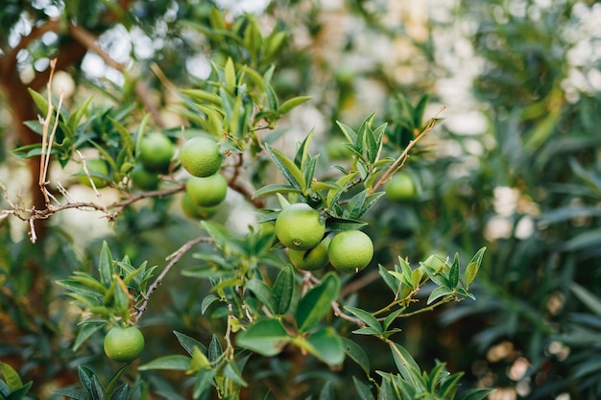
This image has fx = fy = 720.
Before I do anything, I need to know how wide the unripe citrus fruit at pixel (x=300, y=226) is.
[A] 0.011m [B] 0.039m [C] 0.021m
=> B
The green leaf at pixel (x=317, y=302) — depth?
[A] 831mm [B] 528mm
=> B
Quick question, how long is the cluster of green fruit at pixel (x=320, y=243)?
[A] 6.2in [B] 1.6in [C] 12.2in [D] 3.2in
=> D
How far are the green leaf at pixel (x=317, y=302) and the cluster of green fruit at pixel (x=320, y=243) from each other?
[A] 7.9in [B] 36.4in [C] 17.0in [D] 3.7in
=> D
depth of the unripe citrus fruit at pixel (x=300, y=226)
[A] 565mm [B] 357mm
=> A
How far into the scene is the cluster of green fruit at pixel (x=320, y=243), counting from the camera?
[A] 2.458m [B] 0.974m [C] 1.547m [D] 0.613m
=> D
